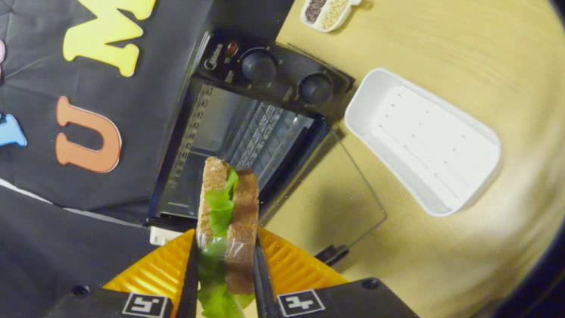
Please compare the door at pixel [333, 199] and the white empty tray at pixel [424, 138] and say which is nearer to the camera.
the white empty tray
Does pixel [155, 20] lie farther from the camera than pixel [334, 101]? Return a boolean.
true
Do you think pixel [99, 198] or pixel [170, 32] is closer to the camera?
pixel [170, 32]
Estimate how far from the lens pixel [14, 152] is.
539 mm
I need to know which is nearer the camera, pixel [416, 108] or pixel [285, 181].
pixel [416, 108]
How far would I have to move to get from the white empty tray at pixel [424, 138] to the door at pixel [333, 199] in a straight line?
140 mm
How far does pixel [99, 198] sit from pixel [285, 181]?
871 mm
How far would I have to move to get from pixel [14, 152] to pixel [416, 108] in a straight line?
1263 mm
